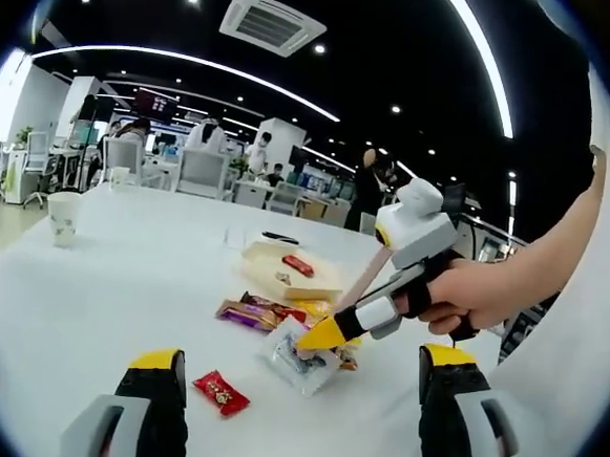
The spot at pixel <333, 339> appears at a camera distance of 18 cm.
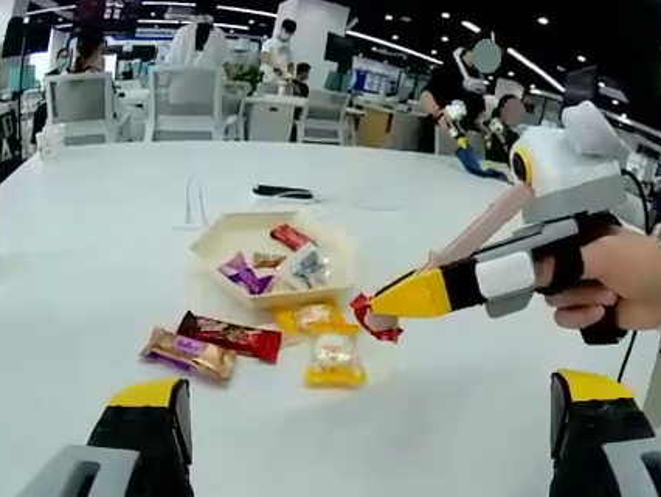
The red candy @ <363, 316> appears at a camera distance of 21 cm.
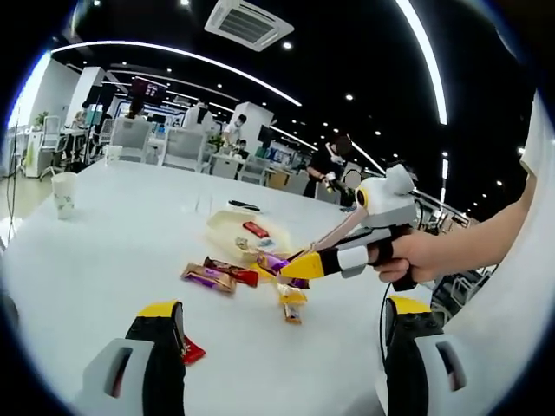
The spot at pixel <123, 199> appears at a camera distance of 36 cm.
